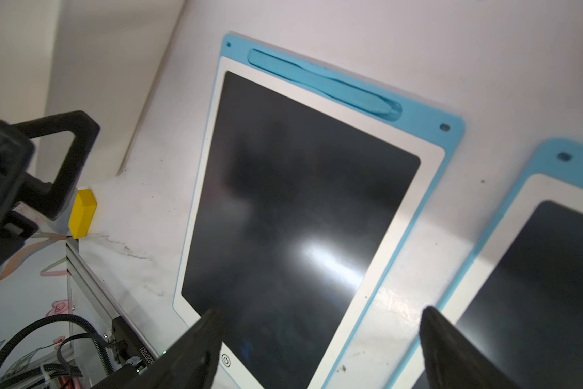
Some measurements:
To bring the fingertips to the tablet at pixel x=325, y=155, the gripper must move 0.3 cm to the right, 4.2 cm up and 8.6 cm forward.
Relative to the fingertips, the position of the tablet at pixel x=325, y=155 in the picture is higher.
